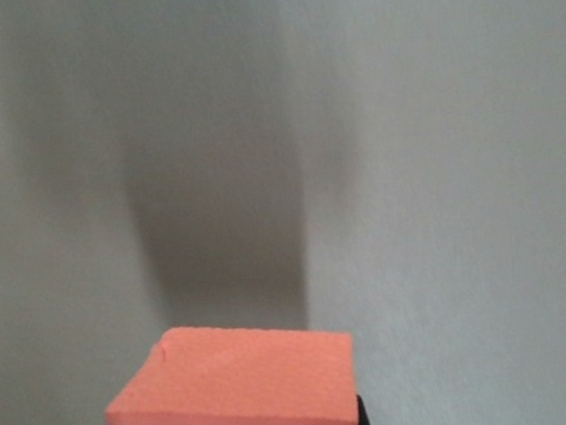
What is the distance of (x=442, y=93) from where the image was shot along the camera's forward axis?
8.76 inches

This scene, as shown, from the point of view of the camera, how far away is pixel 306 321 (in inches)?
9.50

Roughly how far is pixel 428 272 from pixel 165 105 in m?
0.13

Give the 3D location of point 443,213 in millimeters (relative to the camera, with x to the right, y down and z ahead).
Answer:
(69, 1, 231)

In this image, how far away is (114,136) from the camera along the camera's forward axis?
0.23 m

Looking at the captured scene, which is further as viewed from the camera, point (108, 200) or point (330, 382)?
point (108, 200)

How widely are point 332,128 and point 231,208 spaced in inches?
2.17

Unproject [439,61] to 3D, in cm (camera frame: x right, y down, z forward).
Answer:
(6.4, -6.1, 22.1)

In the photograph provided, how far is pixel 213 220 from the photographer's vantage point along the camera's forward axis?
0.24 m

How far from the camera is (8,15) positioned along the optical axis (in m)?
0.23

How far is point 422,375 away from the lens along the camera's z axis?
0.797ft

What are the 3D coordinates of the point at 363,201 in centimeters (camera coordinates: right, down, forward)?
(3.5, -0.5, 23.1)

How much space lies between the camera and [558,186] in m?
0.23

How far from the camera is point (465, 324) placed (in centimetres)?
23.8

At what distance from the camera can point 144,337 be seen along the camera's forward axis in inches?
9.68

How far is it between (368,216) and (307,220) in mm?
26

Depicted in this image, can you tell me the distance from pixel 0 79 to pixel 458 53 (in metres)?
0.19

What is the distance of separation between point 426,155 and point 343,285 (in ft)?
0.22

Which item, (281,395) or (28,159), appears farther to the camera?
(28,159)

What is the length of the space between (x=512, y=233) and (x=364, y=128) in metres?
0.08
